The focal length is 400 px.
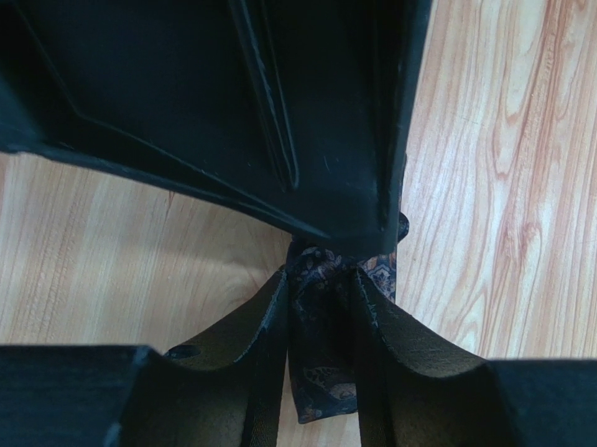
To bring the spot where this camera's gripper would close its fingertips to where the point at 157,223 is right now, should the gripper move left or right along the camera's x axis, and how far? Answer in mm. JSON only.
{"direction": "left", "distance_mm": 61}

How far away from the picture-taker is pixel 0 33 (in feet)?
0.194

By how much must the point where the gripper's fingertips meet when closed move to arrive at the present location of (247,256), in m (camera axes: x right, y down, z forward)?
(-0.027, -0.008, 0.006)

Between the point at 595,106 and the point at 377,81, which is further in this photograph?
the point at 595,106

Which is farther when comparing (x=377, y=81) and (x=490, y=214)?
(x=490, y=214)

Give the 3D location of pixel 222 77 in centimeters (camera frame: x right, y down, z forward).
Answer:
(-1.3, -2.5, 6.9)

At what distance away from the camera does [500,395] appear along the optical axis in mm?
32

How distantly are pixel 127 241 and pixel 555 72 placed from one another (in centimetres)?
18.7

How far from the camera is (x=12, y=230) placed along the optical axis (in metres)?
0.152

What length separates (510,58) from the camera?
16.4cm

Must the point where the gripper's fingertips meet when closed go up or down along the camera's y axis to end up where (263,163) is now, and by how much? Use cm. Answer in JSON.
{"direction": "up", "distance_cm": 3.2}

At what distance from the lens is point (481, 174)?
161 millimetres

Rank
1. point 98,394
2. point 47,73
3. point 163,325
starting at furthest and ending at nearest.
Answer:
point 163,325 → point 47,73 → point 98,394

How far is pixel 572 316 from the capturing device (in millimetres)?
159

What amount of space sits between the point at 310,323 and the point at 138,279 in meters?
0.067

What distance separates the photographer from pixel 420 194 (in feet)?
0.522

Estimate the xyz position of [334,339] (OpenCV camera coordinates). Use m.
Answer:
(0.012, 0.038, 0.132)

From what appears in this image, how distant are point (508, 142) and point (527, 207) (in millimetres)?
28

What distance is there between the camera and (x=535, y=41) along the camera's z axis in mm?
165

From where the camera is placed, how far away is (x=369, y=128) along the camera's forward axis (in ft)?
0.256

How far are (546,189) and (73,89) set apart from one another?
0.169 m

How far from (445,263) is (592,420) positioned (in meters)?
0.134

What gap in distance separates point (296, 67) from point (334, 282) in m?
0.082

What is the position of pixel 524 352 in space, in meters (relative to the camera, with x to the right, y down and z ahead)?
(0.092, 0.053, 0.157)

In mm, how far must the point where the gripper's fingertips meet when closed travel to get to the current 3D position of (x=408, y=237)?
40

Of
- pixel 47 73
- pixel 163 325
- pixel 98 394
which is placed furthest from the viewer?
pixel 163 325

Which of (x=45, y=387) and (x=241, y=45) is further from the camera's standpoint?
(x=241, y=45)
